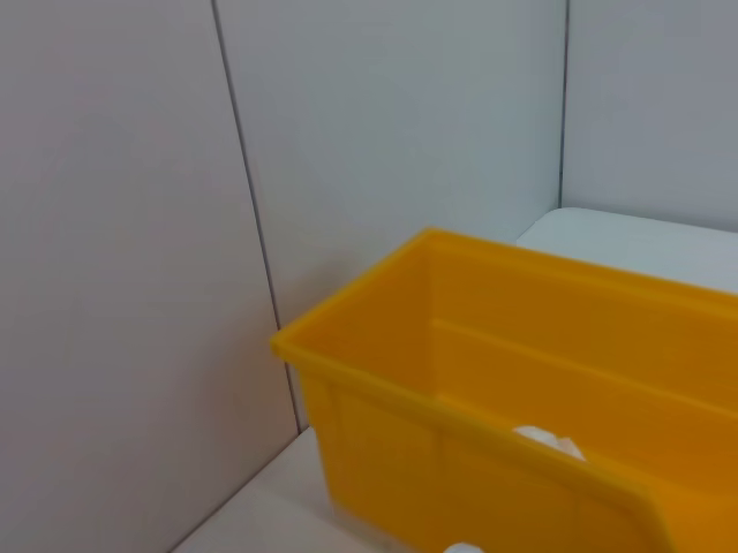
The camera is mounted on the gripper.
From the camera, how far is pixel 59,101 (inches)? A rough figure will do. About 11 inches from the camera.
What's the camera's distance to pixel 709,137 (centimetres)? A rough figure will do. Maybe 61 centimetres.
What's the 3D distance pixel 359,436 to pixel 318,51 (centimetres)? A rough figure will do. Somewhere around 21 centimetres.
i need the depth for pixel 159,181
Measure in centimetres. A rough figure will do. Maybe 32 centimetres.
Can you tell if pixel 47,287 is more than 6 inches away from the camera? yes
